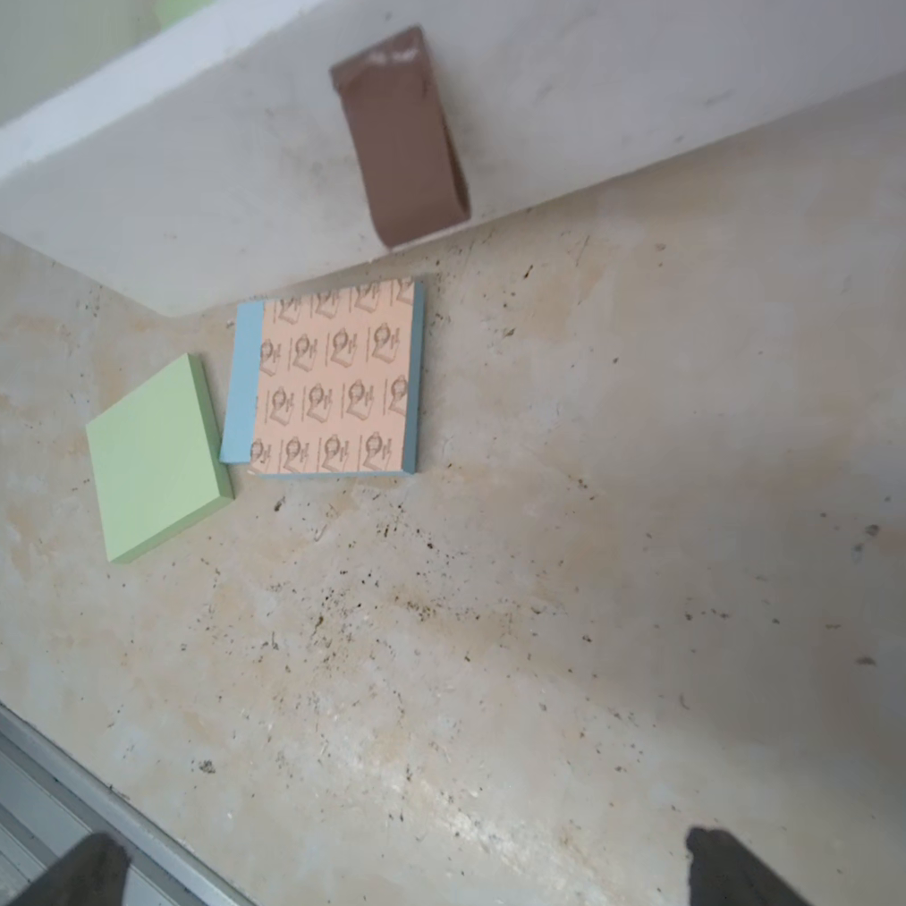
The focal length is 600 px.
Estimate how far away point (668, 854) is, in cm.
18.8
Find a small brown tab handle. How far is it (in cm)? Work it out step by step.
Location: (388, 92)
Opposite edges: (356, 150), (445, 125)
Size in the image = sqrt((445 - 356)**2 + (150 - 125)**2) = 92 px
True size ~ 1.9 cm
Depth = focal length * true size / size in the image = 600 * 1.9 / 92 = 12.4 cm
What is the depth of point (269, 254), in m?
0.191
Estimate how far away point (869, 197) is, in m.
0.191
